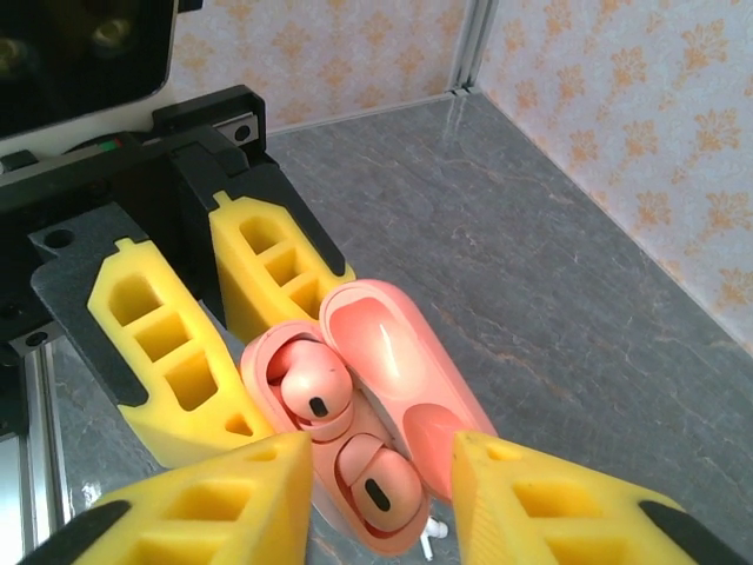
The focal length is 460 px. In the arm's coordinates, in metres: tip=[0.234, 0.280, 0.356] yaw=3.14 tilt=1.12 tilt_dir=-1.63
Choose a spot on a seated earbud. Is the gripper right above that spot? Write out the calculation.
Seated earbud: pixel (382, 482)
Where the gripper would land: (377, 466)
Gap right in the picture ≈ 0.002 m
Gap up in the picture ≈ -0.003 m
Picture right, in the arm's axes = (cos(yaw), sin(yaw)) = (cos(3.14), sin(3.14)) = (-1.000, 0.002)
Picture up, in the arm's axes = (-sin(yaw), cos(yaw)) = (-0.002, -1.000)
Move = gap right × picture right + gap up × picture up = 0.002 × (-1.000, 0.002) + (-0.003) × (-0.002, -1.000) = (-0.002, 0.003) m
New position = tip + move = (0.234, 0.280) + (-0.002, 0.003) = (0.232, 0.283) m
Distance to move = √((-0.002)² + 0.003²) = 0.004 m
Lined up (within 0.02 m)? 0.004 < 0.02, so yes
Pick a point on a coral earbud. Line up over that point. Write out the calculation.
Coral earbud: pixel (318, 385)
Where the gripper would land: (377, 466)
Gap right in the picture ≈ -0.013 m
Gap up in the picture ≈ 0.012 m
Picture right, in the arm's axes = (cos(yaw), sin(yaw)) = (cos(3.14), sin(3.14)) = (-1.000, 0.002)
Picture up, in the arm's axes = (-sin(yaw), cos(yaw)) = (-0.002, -1.000)
Move = gap right × picture right + gap up × picture up = -0.013 × (-1.000, 0.002) + 0.012 × (-0.002, -1.000) = (0.013, -0.012) m
New position = tip + move = (0.234, 0.280) + (0.013, -0.012) = (0.247, 0.268) m
Distance to move = √(0.013² + (-0.012)²) = 0.018 m
Lined up already (within 0.02 m)? 0.018 < 0.02, so yes
